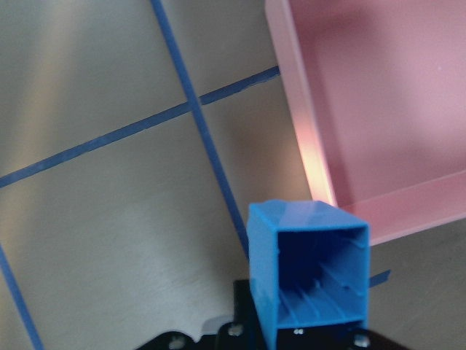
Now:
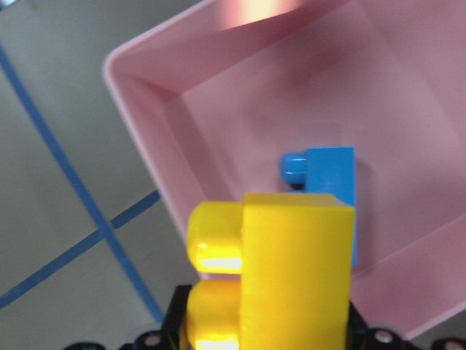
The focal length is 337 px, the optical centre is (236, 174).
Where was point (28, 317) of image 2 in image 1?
[108, 164]
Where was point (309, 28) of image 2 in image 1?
out of view
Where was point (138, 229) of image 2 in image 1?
[223, 110]
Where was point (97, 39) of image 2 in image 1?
out of view
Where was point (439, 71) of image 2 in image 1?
out of view
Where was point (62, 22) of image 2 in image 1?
out of view
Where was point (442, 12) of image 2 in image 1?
out of view
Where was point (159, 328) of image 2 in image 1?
on the gripper
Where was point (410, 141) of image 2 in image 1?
out of view
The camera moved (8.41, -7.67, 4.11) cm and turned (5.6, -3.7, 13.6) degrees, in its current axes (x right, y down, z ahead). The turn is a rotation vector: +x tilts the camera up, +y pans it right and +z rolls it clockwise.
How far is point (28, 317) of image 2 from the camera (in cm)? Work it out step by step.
Same point in image 1: (108, 164)
Lens distortion: small
Without the rotation = (108, 164) rotated by (-5.6, 3.7, -13.6) degrees = (137, 224)
Parallax in x = 137 - 28 = 109 px
Pixels from centre = 137 - 236 = -99 px
Depth = (focal length · move right - pixels from centre · move ahead) / parallax = (337 · 8.41 - (-99) · 4.11) / 109 = (2834.17 - (-406.89)) / 109 = 3241.06 / 109 = 29.7 cm
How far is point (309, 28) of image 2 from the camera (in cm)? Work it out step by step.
Same point in image 1: out of view, so can't triangulate
Estimated depth ≈ 29.1 cm
